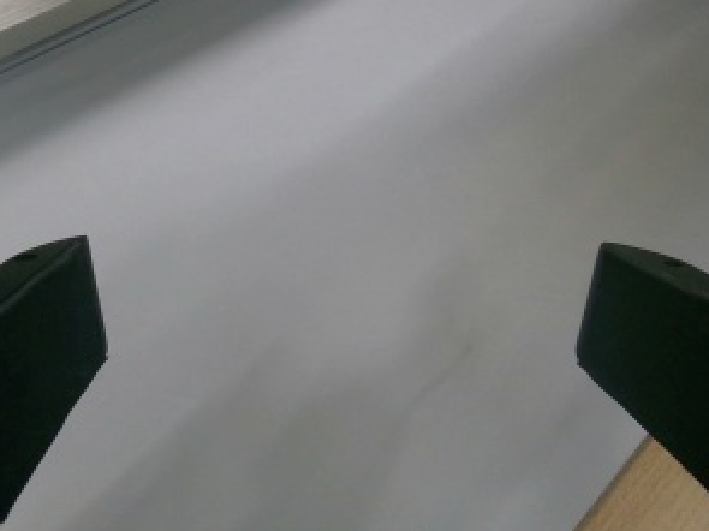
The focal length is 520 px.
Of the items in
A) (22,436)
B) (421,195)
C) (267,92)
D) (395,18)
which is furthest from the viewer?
(395,18)

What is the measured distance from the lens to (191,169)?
0.557ft

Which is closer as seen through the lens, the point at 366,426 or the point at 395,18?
the point at 366,426

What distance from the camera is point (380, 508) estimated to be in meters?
0.119

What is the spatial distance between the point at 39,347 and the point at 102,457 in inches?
2.31

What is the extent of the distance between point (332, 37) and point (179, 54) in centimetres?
6.3

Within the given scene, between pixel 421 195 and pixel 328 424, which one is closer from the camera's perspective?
pixel 328 424

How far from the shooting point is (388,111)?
19.3 cm

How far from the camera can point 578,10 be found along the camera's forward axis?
240 millimetres

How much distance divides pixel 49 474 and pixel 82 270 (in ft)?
0.202

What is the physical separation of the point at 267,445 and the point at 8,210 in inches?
4.38

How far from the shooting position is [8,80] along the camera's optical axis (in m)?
0.184

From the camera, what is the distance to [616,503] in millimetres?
127

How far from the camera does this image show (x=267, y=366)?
135 millimetres

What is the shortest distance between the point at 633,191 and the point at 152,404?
0.166m

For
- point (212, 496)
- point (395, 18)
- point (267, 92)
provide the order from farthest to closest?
1. point (395, 18)
2. point (267, 92)
3. point (212, 496)

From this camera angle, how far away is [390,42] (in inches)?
8.52

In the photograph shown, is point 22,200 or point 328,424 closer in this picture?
point 328,424

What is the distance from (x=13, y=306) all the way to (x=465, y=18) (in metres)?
0.219

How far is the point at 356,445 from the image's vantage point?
0.126 m

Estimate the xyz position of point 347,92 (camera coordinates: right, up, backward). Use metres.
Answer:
(-0.003, 0.065, -0.197)

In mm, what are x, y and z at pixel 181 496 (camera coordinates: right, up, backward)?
(-40, -53, -115)

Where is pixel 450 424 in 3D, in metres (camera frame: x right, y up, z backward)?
(0.024, -0.040, -0.132)
